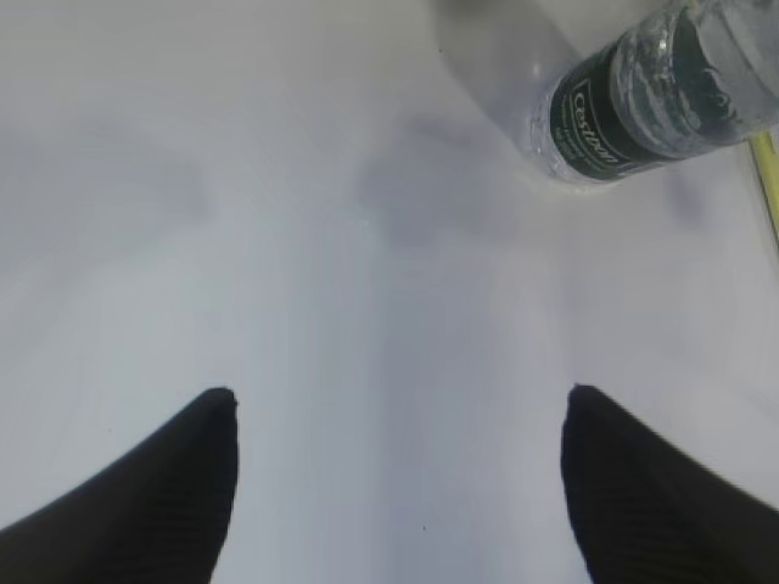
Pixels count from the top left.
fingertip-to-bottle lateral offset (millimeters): right 98
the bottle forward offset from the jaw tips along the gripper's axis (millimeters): 114
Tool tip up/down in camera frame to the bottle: up
